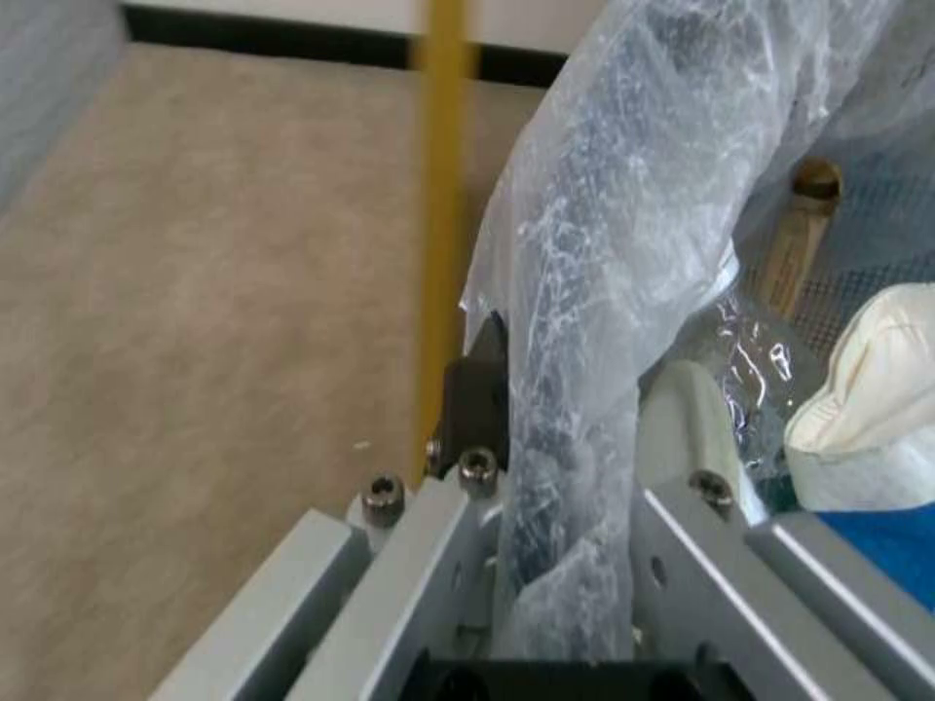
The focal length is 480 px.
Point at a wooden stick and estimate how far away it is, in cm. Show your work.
Position in the image: (795, 233)
Edge pixels: (775, 228), (819, 244)
Size in the image = sqrt((819 - 775)**2 + (244 - 228)**2) = 47 px
True size ~ 1.7 cm
Distance = focal length * true size / size in the image = 480 * 1.7 / 47 = 17.4 cm
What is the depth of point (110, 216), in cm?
59.8
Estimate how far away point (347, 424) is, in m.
0.485
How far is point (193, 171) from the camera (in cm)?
65.3
